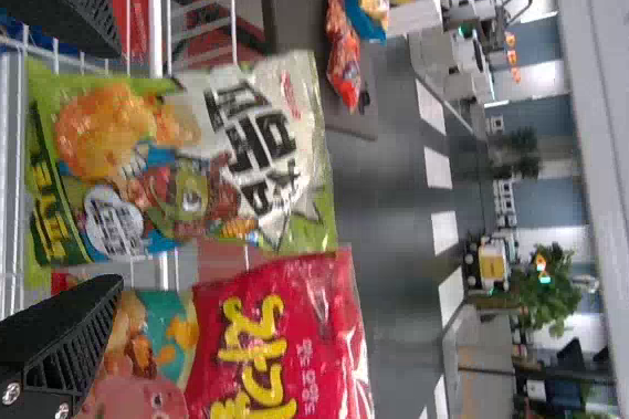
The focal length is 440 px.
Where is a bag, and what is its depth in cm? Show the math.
Position in the image: (146, 166)
Edge pixels: (29, 163), (328, 153)
Apparent span = √((328 - 29)² + (163 - 153)²) = 299 px
Physical span ≈ 20.9 cm
Depth = focal length × physical span / apparent span = 440 × 20.9 / 299 = 30.8 cm
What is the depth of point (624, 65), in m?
0.241
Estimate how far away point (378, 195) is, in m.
4.009
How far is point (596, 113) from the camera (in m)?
0.246
